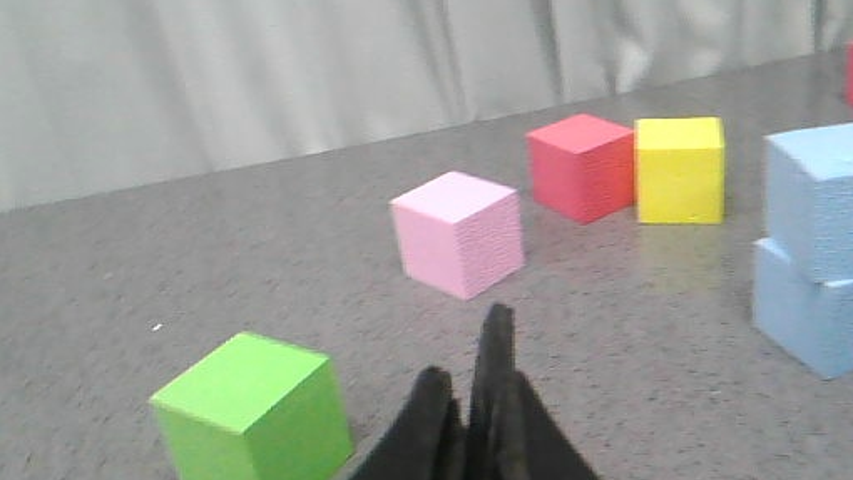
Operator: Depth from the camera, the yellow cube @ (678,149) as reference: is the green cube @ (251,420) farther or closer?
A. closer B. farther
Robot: A.
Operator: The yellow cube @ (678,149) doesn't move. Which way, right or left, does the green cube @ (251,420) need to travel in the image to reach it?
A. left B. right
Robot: B.
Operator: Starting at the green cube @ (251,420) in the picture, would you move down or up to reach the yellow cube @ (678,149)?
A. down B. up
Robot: B.
